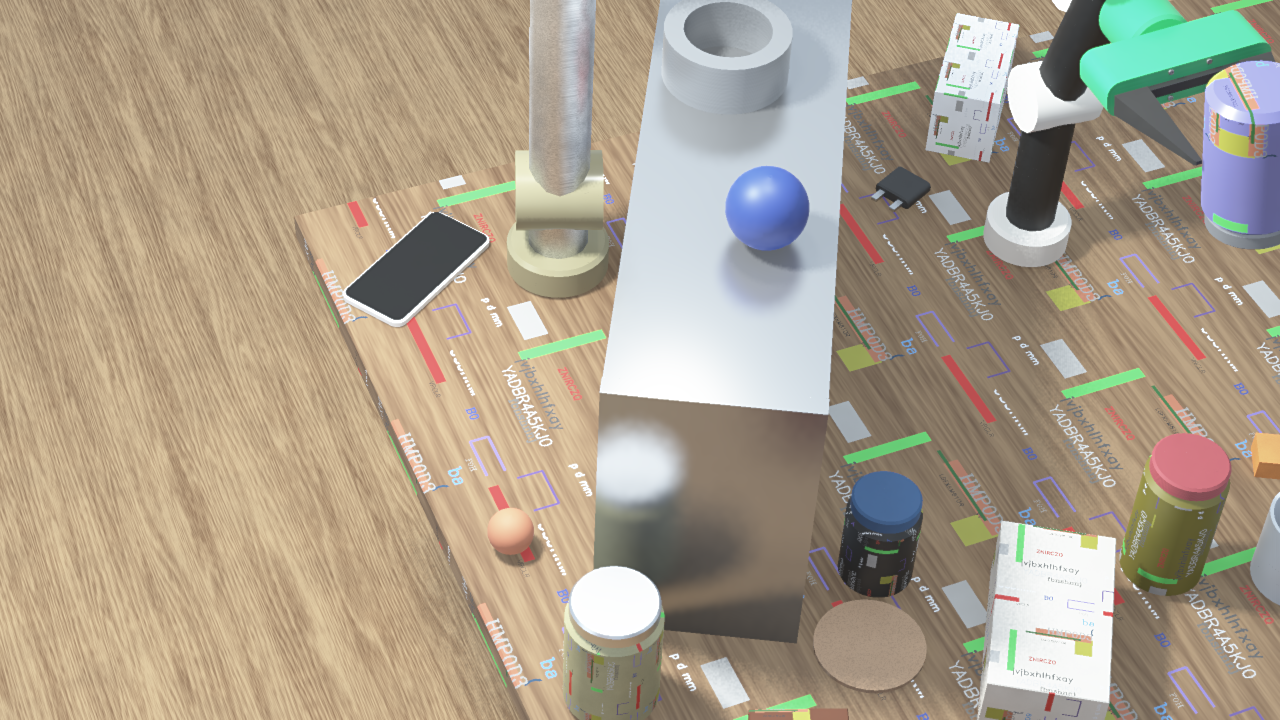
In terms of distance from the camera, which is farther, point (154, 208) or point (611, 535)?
point (154, 208)

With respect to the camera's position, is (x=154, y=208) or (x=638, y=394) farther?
(x=154, y=208)

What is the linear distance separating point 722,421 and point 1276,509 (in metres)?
0.537

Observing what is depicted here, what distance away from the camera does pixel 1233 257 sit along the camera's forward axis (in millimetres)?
2298

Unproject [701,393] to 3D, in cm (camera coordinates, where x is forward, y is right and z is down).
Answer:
(175.9, 4.6, 2.5)

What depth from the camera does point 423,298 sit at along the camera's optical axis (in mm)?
2205

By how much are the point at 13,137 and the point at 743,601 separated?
203.1cm

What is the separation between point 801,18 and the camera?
6.841ft

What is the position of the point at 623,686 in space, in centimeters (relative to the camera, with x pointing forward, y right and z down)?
(183.4, -1.3, 25.5)

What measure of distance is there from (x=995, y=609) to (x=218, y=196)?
74.68 inches

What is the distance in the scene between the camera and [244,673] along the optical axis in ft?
9.493

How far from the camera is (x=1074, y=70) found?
2099mm

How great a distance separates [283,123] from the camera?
11.885ft

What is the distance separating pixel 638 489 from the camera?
1.830 metres

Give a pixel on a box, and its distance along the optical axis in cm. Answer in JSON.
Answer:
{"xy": [1048, 626], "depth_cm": 189.0}

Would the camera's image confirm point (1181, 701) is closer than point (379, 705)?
Yes

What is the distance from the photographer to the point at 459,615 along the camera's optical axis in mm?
2968

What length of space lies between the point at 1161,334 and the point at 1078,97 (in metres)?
0.247
